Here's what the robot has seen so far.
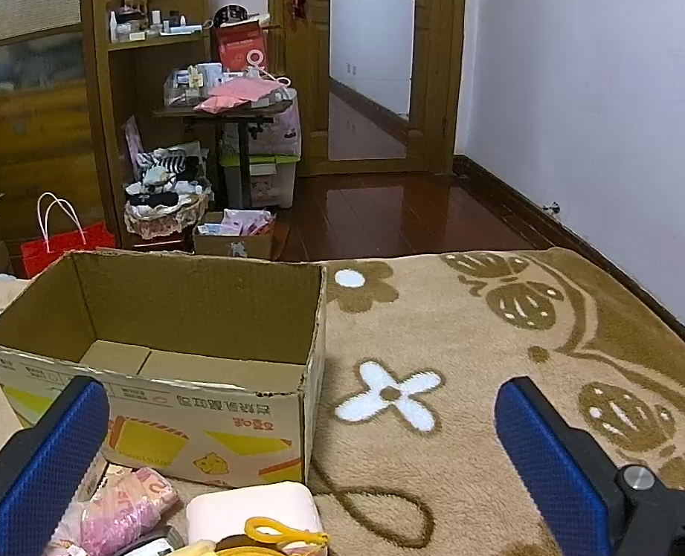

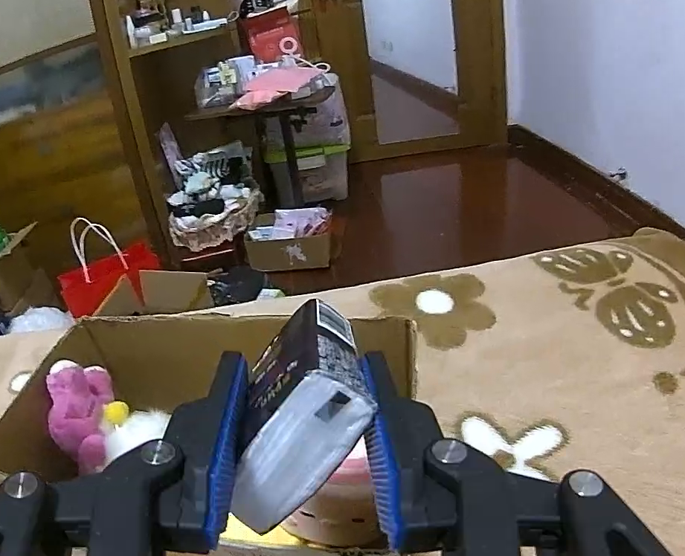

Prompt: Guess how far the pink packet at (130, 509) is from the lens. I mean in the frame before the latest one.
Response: Approximately 254 millimetres.

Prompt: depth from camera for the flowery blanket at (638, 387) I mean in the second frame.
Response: Approximately 304 millimetres.

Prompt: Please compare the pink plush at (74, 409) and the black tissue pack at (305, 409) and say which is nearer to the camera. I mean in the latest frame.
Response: The black tissue pack.

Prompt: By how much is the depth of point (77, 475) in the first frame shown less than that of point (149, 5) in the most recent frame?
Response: 1063 millimetres.

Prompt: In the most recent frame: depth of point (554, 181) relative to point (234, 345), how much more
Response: Approximately 1454 millimetres.

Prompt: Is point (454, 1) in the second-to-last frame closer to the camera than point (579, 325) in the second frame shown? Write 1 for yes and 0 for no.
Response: 0

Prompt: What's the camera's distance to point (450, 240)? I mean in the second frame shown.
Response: Approximately 1452 millimetres.

